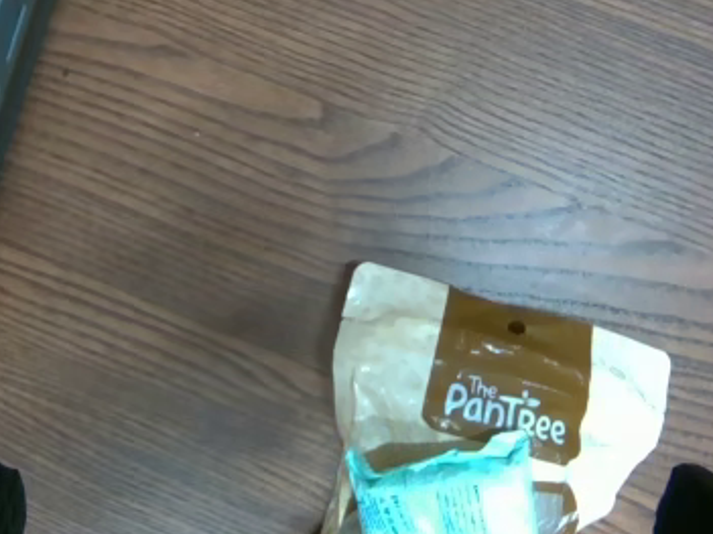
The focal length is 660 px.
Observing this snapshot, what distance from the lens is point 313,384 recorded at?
324mm

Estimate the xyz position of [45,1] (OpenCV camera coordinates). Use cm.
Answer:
(-14.6, -12.5, 30.2)

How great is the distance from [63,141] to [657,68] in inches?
11.43

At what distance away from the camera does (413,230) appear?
1.054ft

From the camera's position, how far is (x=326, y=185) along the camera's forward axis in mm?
321

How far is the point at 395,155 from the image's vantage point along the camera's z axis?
320mm

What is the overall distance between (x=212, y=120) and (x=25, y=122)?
9.4cm

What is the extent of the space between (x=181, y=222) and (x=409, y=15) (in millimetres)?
149

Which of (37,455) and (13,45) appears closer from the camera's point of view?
(13,45)

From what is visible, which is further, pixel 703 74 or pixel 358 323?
pixel 703 74

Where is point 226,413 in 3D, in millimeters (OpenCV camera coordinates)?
(-64, 72, 325)

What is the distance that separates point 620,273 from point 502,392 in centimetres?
9.0

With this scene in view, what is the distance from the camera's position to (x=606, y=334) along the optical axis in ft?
1.013

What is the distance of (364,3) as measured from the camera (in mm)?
318

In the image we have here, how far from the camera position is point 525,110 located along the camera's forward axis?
0.319m

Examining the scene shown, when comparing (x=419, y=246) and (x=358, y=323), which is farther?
(x=419, y=246)

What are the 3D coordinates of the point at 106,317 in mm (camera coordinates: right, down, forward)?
(-124, 25, 323)

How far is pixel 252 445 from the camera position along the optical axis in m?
0.325

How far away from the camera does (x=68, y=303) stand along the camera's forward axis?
323 millimetres

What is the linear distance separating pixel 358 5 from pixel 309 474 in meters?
0.230

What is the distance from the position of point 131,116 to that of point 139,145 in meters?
0.015
